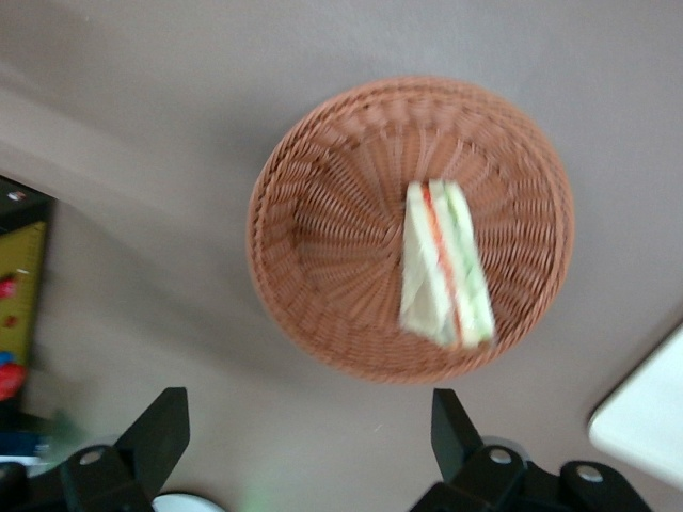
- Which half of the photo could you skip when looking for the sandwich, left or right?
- left
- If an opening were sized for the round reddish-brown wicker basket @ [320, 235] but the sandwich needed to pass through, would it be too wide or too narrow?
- too wide
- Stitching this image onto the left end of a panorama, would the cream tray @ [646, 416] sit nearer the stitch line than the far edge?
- yes
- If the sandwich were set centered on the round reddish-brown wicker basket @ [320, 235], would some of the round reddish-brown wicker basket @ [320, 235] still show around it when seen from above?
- yes
